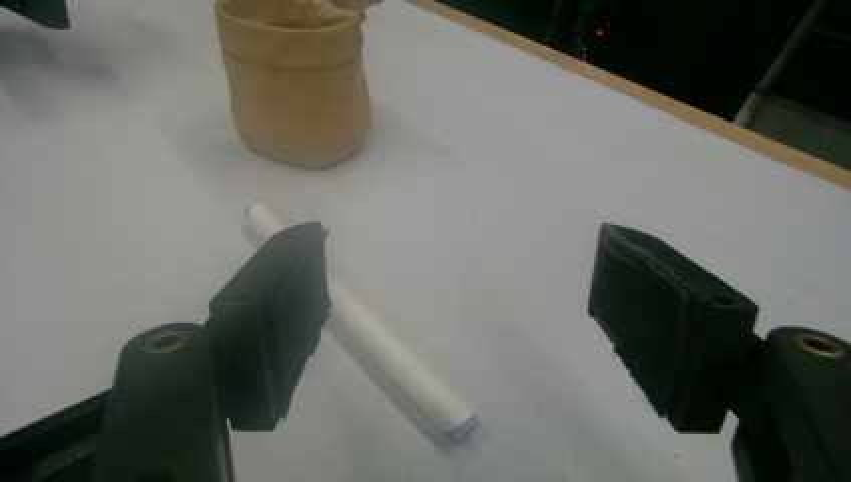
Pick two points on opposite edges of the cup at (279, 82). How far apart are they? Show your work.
True size ≈ 7.6 cm
Endpoints: (228, 87), (364, 75)
Size in pixels = √((364 − 228)² + (87 − 75)²) = 137 px
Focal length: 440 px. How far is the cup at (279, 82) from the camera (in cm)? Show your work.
Distance from the camera = focal length × true size ÷ size in pixels = 440 × 7.6 ÷ 137 = 24.4 cm
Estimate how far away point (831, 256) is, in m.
0.256
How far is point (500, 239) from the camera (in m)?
0.232
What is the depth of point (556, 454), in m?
0.151
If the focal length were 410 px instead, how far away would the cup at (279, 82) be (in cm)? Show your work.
Distance from the camera = focal length × true size ÷ size in pixels = 410 × 7.6 ÷ 137 = 22.7 cm
